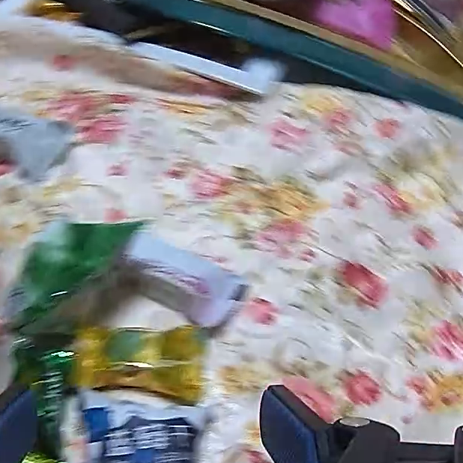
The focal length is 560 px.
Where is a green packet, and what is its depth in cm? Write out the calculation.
Position in the image: (70, 272)
Edge pixels: (44, 335), (94, 223)
Size in pixels = √((94 − 44)² + (335 − 223)²) = 123 px
Actual size ≈ 4.8 cm
Distance = focal length × actual size ÷ size in pixels = 560 × 4.8 ÷ 123 = 21.9 cm
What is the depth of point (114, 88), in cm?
34.2
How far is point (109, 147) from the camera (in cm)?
30.4
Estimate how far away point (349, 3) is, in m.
0.329
